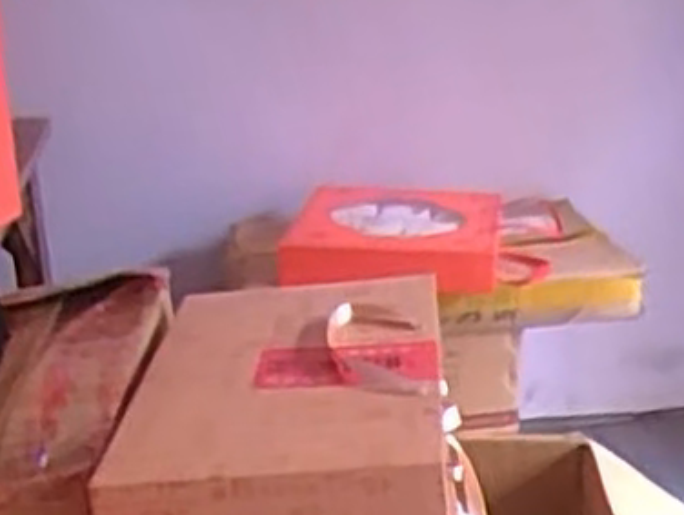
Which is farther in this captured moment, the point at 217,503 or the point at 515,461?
the point at 515,461

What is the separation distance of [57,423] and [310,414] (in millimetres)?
262

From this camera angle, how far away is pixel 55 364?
1412mm

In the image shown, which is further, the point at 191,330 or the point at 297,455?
the point at 191,330

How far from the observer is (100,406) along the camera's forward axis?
1311 millimetres

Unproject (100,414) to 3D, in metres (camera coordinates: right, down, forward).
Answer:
(-0.247, 0.160, 1.291)

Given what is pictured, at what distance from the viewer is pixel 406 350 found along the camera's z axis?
140.1 cm

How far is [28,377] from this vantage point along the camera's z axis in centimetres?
137.7

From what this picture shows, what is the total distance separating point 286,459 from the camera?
1.132m

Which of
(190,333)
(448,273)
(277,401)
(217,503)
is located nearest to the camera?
(217,503)

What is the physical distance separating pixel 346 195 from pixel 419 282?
874mm

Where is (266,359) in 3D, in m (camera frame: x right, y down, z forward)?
(-0.082, 0.111, 1.383)

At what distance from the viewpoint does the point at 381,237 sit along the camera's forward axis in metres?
2.290

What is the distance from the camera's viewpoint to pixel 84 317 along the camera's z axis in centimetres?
152.2

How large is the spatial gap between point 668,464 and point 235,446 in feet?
6.272

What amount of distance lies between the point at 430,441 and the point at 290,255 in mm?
1101

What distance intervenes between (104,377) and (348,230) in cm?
101.8

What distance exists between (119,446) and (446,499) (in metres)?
0.323

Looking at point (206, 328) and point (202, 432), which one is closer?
point (202, 432)

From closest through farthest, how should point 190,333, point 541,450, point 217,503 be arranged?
point 217,503 → point 190,333 → point 541,450

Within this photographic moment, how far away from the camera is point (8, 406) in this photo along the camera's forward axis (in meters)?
1.321

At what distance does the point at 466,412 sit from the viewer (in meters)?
2.304

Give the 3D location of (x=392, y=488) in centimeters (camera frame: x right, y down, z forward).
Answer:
(4.4, 20.2, 111.1)
